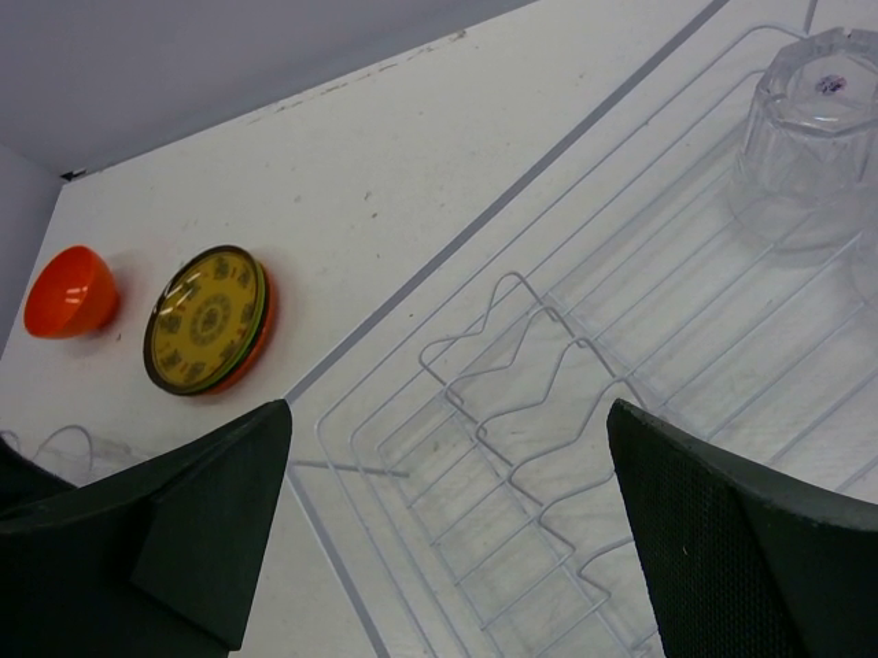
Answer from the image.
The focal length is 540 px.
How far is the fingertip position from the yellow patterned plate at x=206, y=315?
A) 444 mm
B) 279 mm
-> A
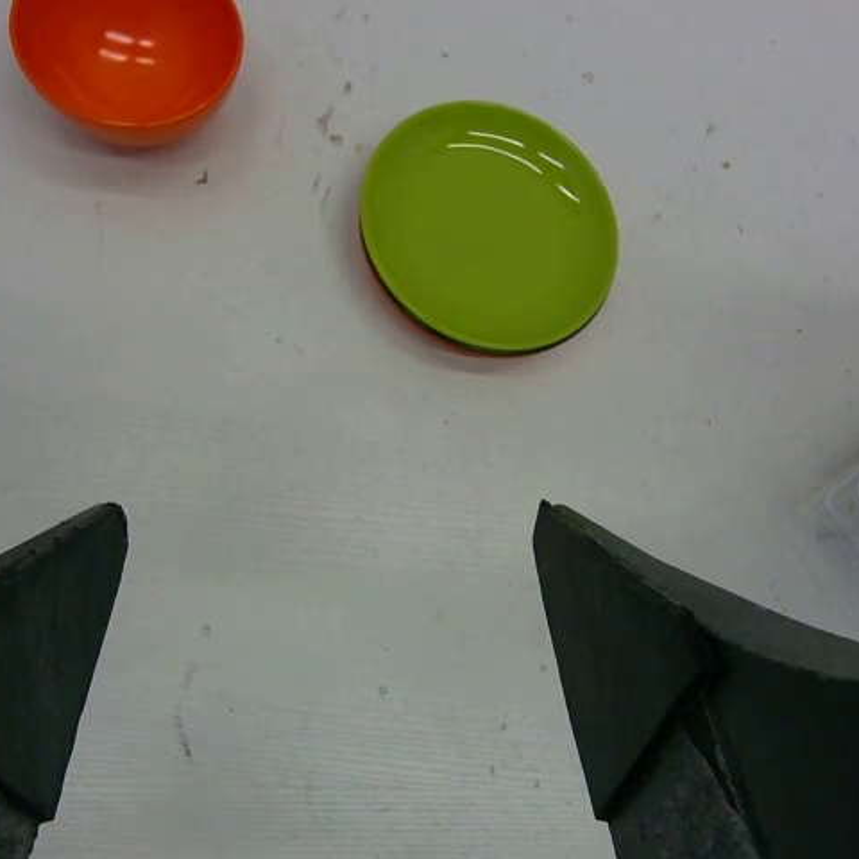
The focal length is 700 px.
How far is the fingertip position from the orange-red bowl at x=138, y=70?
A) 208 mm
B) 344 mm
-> B
